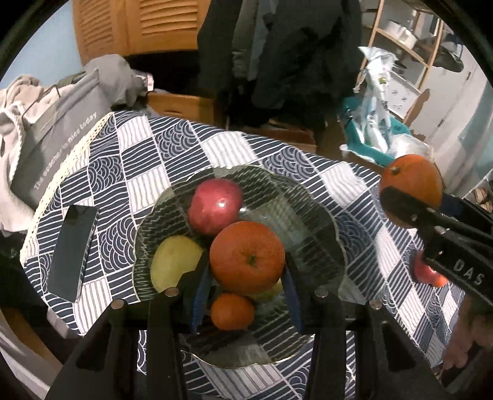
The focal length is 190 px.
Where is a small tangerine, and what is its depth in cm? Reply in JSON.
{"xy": [233, 310], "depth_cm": 17.3}
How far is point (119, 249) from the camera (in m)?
0.224
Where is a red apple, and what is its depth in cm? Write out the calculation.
Location: (215, 206)
Endpoints: (207, 235), (223, 178)
Span in the image = √((223 − 207)² + (235 − 178)²) = 59 px
Actual span ≈ 7.1 cm
Depth = focal length × actual span / span in the image = 190 × 7.1 / 59 = 22.9 cm
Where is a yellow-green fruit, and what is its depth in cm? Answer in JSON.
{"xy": [173, 262], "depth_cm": 17.4}
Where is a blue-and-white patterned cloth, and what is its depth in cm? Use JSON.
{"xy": [172, 154], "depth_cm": 30.7}
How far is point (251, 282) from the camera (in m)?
0.093
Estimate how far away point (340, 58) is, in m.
0.361
